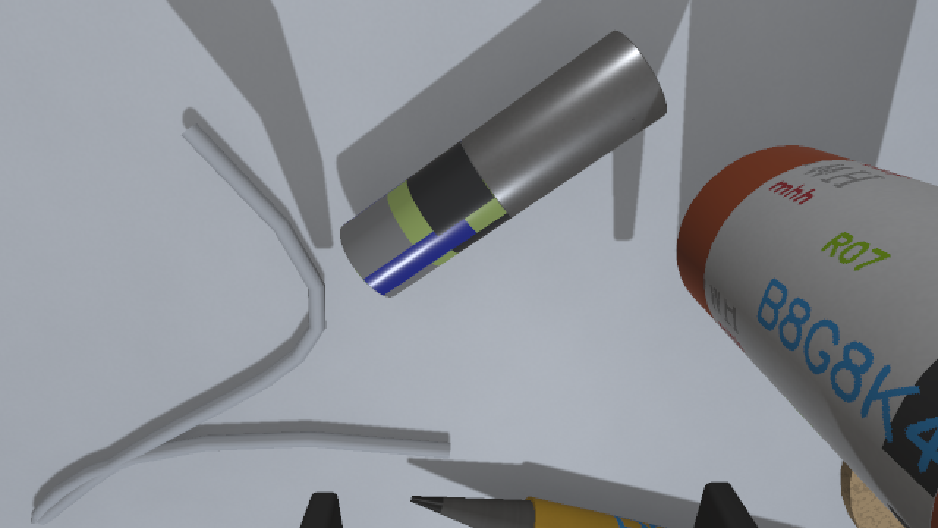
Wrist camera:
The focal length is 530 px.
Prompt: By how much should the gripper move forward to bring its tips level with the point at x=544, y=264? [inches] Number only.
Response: 1.9

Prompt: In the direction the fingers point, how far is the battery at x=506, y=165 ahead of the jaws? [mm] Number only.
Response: 31

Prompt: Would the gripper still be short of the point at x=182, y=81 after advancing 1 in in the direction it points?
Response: yes

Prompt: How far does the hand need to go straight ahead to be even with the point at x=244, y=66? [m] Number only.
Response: 0.050

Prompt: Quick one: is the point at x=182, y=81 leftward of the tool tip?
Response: yes

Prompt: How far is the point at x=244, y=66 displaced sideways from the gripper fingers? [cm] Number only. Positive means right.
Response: -5.2

